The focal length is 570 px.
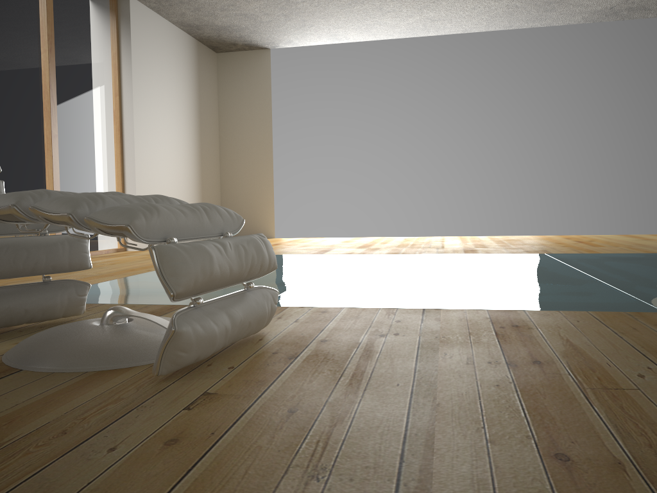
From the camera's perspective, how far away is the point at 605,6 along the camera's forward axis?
19.7 feet

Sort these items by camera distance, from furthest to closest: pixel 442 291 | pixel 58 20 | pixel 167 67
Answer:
pixel 167 67
pixel 58 20
pixel 442 291

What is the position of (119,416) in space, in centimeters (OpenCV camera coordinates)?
(-38, 34, 104)

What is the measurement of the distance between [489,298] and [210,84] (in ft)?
19.3

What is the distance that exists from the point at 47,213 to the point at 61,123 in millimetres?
3797

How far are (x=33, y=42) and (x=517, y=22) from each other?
16.4 feet

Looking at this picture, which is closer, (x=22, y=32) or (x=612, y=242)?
(x=22, y=32)

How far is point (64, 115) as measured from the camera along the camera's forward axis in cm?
471

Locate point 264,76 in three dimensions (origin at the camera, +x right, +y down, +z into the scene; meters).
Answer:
(-0.84, -1.99, 7.38)

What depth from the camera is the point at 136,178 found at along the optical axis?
18.1 feet

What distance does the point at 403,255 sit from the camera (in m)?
4.40

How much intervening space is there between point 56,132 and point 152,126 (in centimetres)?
133

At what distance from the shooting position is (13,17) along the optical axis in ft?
13.7

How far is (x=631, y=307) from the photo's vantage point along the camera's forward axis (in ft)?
6.59

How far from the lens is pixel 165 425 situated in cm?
99

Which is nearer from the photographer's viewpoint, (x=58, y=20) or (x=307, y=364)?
(x=307, y=364)

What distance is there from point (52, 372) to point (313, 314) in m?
0.90

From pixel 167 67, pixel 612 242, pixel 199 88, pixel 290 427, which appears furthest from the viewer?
pixel 199 88

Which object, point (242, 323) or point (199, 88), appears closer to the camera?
point (242, 323)

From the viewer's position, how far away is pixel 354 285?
8.92 feet

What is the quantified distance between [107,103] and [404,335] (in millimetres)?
4565

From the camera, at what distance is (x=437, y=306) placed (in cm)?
211

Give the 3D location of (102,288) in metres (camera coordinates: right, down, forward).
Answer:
(-1.12, 0.29, 2.81)
